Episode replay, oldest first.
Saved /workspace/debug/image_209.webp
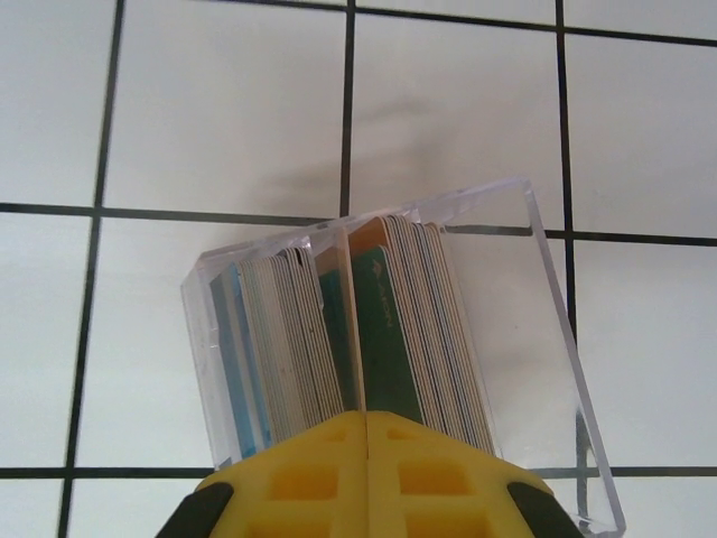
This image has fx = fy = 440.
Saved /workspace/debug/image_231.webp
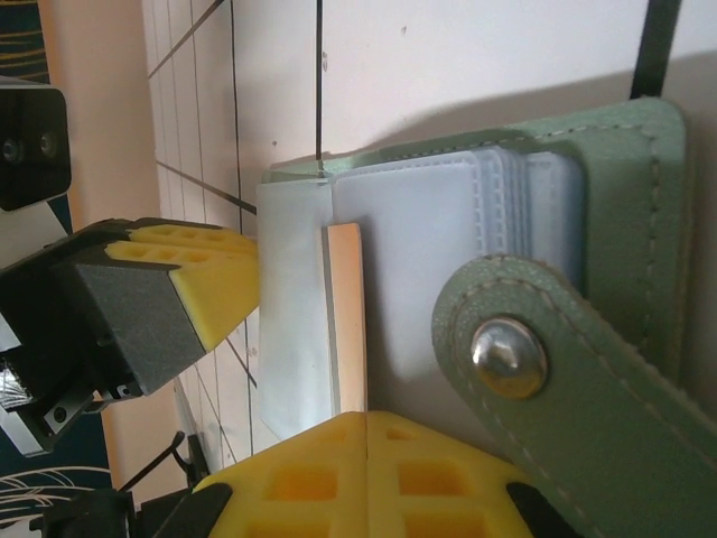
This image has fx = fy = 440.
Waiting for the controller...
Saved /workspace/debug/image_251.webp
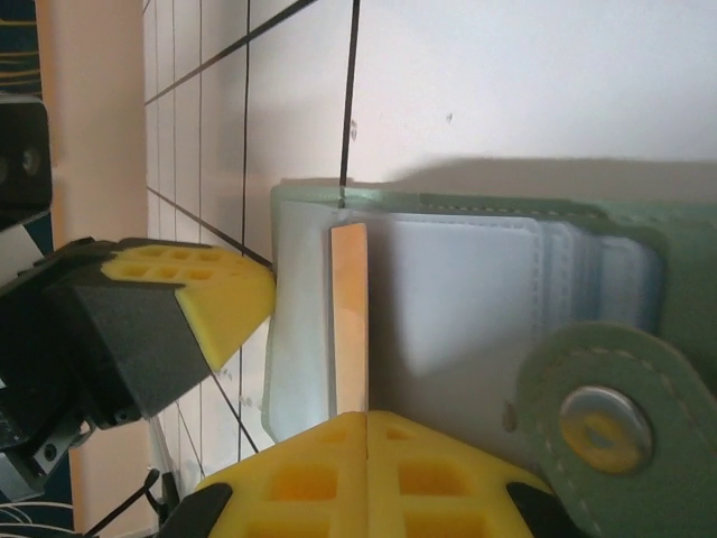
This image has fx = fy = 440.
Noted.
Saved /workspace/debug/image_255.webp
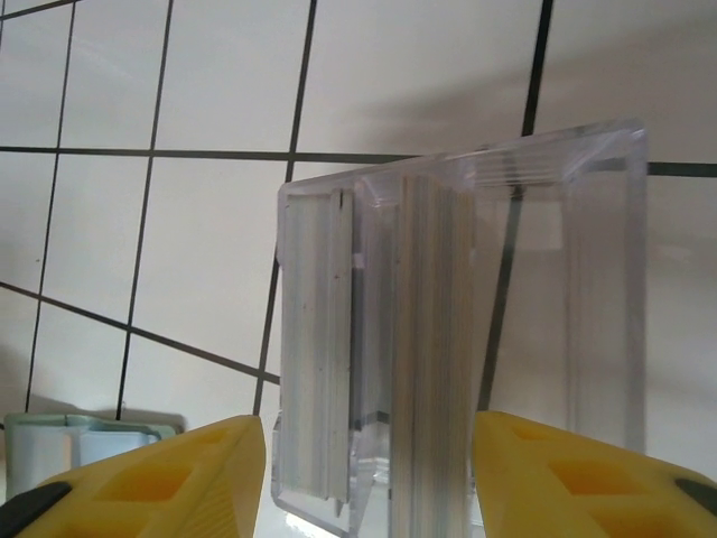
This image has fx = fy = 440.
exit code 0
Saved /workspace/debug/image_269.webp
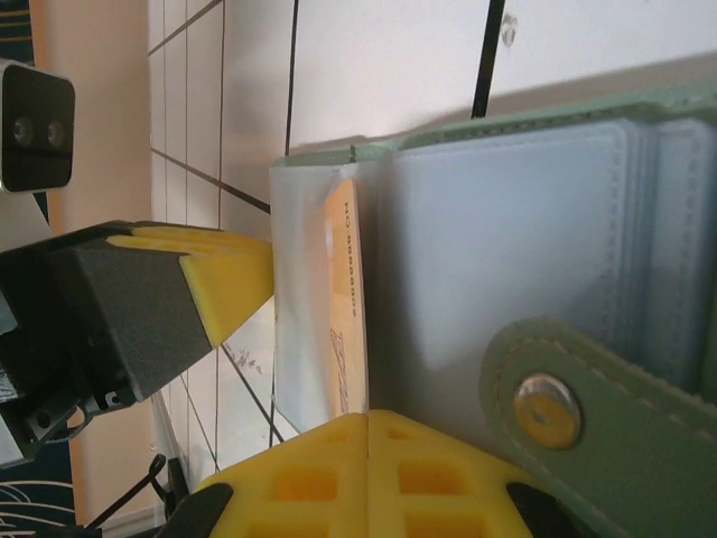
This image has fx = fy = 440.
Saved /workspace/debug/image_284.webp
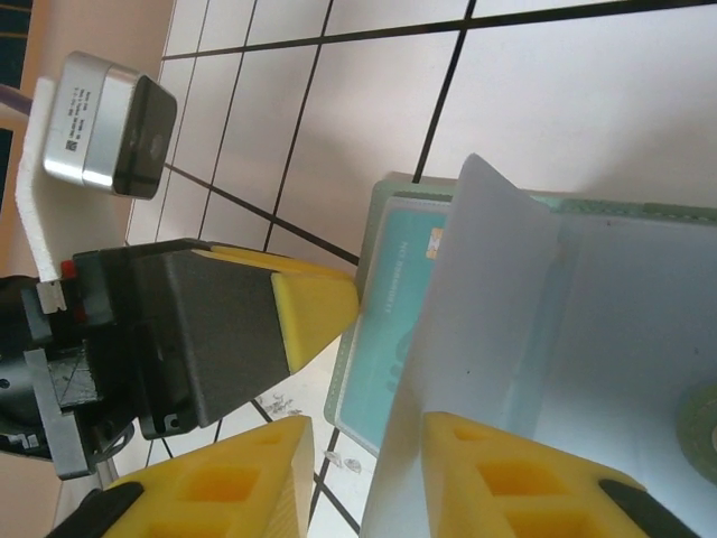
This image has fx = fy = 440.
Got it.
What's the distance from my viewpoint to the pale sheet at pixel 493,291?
11.2 cm.

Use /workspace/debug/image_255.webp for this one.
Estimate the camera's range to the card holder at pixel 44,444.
27.2 cm.

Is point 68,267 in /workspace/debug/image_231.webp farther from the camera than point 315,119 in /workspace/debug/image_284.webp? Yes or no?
No.

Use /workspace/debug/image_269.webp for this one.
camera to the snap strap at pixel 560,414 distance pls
5.3 cm.

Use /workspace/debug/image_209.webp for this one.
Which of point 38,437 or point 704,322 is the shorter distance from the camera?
Point 38,437.

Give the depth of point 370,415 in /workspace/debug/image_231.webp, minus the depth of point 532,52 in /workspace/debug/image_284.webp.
-5.5 cm.

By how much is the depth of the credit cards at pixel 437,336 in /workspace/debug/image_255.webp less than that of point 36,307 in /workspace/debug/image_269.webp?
4.6 cm.

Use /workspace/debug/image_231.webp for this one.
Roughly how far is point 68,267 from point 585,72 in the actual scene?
16.9 cm.

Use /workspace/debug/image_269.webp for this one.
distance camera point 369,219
11.5 cm.

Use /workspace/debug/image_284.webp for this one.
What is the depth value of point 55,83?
14.2 cm.

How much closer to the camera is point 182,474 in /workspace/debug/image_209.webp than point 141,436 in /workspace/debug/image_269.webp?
51.6 cm.

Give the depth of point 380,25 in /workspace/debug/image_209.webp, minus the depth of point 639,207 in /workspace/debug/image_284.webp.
8.4 cm.

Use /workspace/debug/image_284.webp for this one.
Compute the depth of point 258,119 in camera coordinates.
28.3 cm.

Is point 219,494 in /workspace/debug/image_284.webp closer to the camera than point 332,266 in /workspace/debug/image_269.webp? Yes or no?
Yes.

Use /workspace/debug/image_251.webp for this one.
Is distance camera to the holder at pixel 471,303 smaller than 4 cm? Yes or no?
No.

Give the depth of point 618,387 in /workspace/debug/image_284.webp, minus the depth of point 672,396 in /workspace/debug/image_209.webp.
-7.6 cm.

